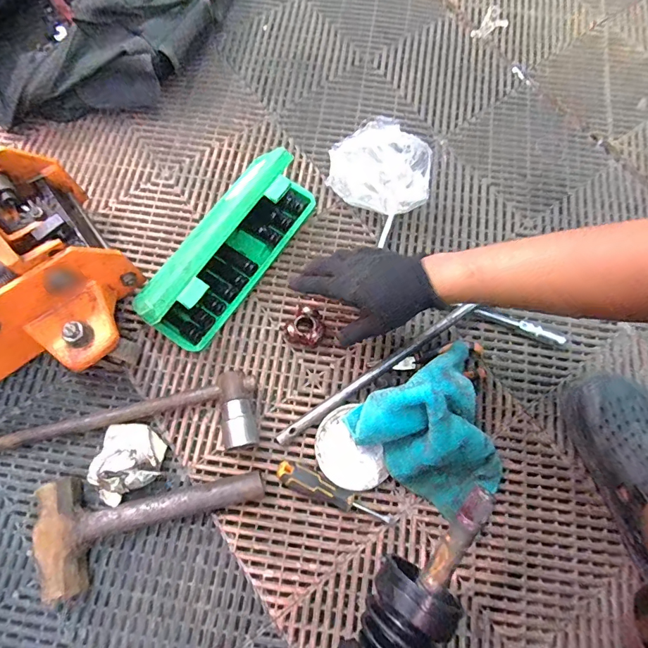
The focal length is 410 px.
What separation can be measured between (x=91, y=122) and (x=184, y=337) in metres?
0.430

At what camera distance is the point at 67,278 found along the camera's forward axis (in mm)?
472

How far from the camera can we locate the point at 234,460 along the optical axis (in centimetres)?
52.8

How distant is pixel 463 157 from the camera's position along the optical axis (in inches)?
26.18

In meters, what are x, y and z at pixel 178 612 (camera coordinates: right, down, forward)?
(-0.168, 0.333, 0.473)

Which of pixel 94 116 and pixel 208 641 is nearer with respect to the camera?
pixel 208 641

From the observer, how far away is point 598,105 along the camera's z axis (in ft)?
2.265

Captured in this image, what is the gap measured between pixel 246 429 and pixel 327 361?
140mm

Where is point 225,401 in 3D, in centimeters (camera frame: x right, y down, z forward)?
(-12.4, 9.9, 51.8)

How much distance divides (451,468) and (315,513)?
177mm

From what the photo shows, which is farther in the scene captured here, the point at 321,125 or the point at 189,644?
the point at 321,125

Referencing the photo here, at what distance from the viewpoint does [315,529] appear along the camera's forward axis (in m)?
0.502

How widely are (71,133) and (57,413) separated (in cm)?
45.6

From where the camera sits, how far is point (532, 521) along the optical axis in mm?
505

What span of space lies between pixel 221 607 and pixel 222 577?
0.100 feet

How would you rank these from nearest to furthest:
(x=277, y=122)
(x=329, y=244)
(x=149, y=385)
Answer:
(x=149, y=385)
(x=329, y=244)
(x=277, y=122)

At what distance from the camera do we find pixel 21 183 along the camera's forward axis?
0.512 m

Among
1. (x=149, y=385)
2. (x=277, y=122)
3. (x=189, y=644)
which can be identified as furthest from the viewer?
(x=277, y=122)

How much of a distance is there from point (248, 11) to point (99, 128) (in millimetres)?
343

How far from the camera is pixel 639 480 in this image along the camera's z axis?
46.4cm

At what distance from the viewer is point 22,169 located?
508 mm

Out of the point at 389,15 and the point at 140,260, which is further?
the point at 389,15

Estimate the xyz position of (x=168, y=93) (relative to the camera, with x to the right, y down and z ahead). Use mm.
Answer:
(-266, -395, 701)
